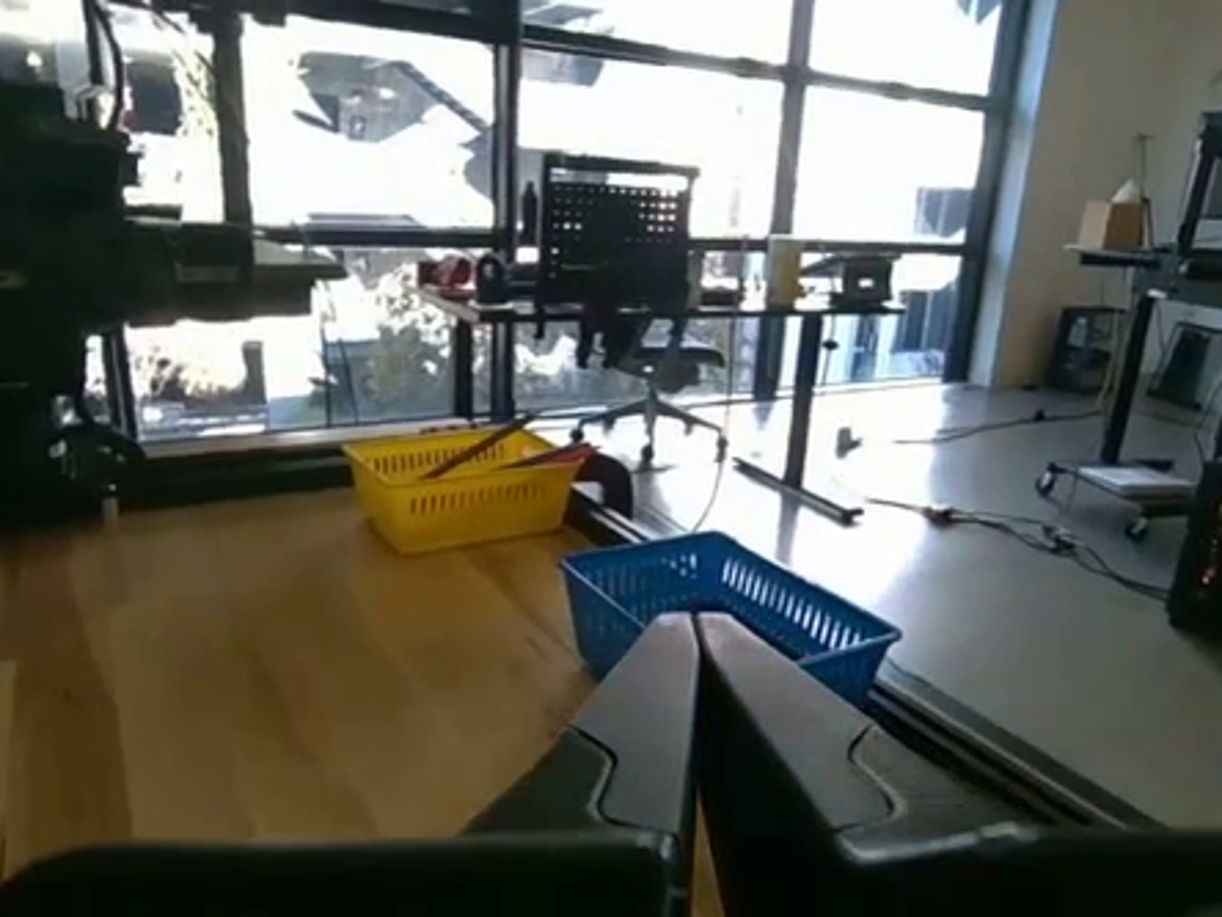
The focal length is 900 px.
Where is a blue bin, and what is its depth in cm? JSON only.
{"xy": [694, 574], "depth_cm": 52.7}
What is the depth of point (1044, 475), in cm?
369.8
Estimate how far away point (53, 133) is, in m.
0.510
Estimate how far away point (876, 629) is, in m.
0.431
